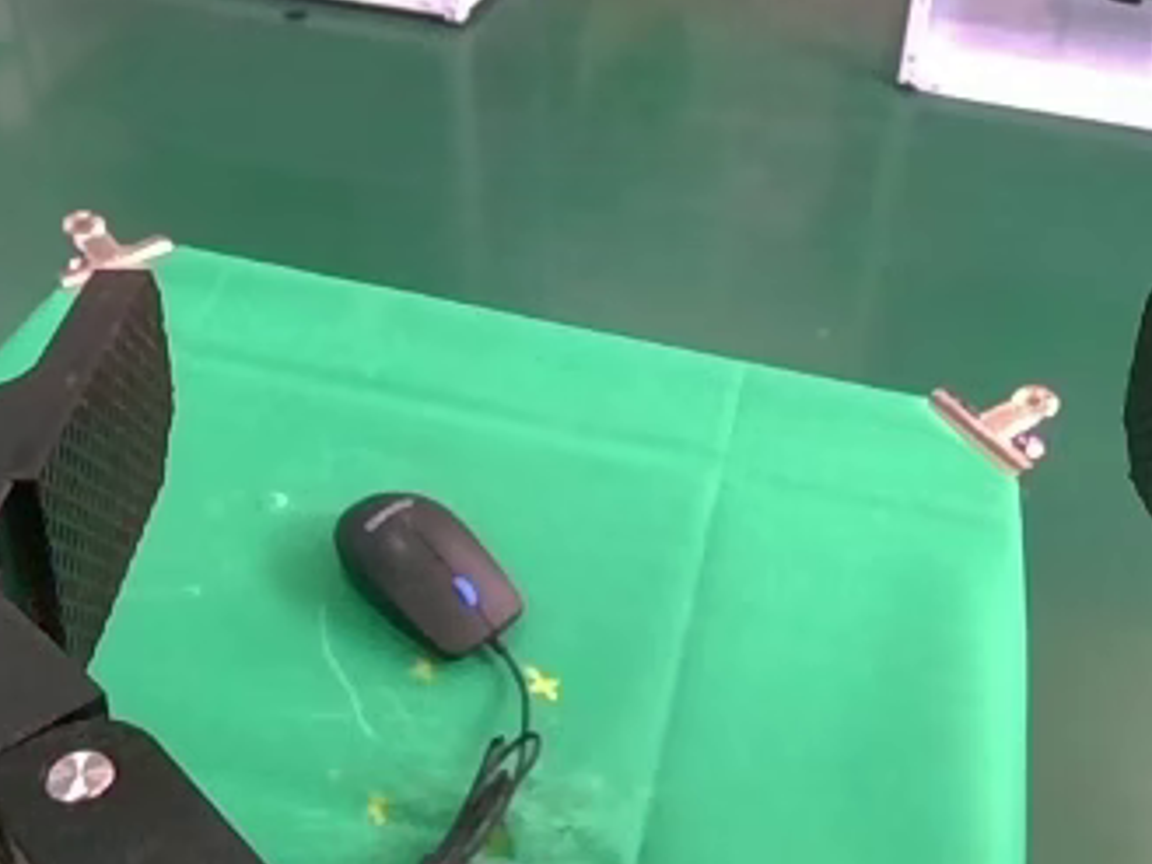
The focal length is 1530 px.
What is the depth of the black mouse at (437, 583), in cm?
73.3
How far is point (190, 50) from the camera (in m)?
2.615
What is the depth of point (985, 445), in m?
0.858
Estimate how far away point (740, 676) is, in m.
0.710
